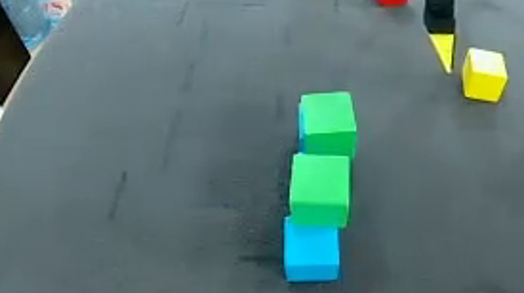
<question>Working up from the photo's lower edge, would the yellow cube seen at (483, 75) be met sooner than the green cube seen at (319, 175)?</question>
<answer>no</answer>
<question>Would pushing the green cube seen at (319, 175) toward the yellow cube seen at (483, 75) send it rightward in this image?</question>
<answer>yes</answer>
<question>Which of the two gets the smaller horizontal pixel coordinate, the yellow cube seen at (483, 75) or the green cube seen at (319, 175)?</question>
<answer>the green cube</answer>
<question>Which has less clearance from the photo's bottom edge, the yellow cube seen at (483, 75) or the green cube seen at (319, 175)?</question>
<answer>the green cube</answer>
